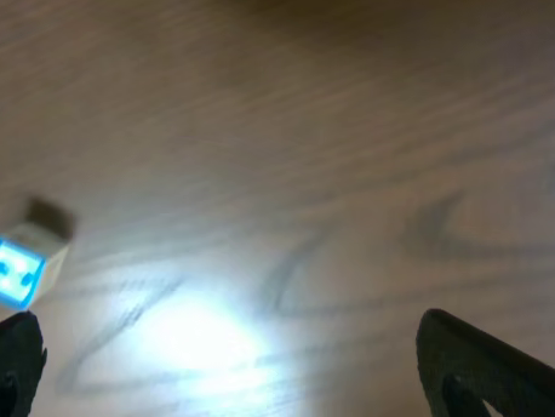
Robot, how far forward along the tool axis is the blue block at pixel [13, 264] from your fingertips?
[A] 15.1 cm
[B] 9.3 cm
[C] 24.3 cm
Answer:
[B]
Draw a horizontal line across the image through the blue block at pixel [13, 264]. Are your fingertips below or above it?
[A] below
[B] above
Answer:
[A]
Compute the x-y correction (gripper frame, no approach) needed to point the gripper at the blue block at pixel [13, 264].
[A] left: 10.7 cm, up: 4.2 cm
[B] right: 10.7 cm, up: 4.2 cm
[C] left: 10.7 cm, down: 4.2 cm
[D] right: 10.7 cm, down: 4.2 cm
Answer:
[C]
